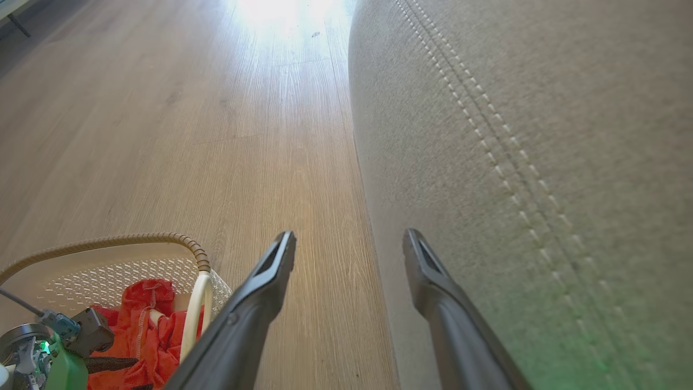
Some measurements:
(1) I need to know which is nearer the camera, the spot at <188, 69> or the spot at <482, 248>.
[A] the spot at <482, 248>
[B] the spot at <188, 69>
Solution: A
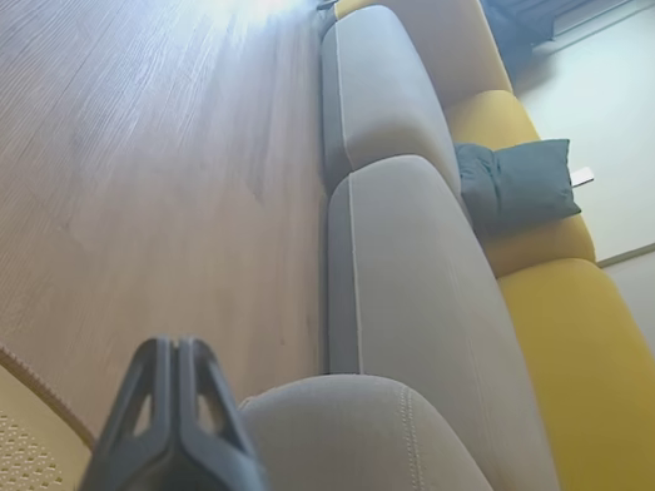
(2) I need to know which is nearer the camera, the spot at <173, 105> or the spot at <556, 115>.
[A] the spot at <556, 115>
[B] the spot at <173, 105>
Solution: B
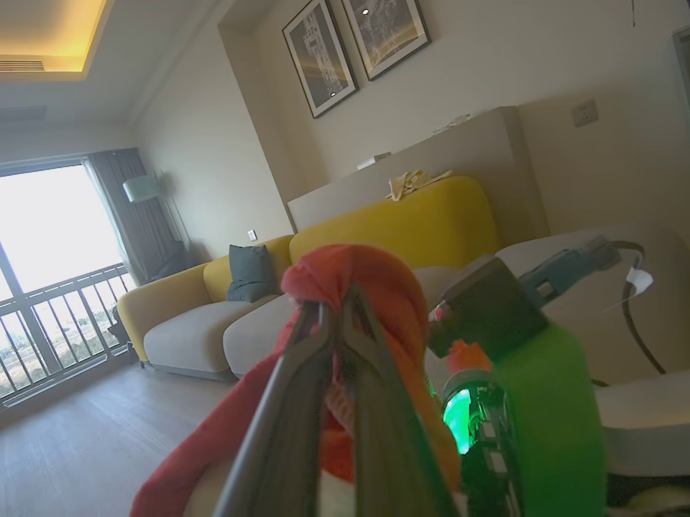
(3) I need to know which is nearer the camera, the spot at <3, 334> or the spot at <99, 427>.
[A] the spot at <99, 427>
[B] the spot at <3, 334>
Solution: A
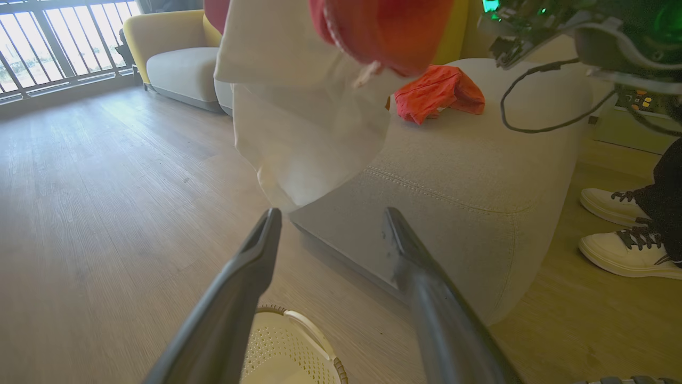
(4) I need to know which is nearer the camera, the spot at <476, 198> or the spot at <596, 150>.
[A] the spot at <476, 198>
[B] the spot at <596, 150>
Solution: A
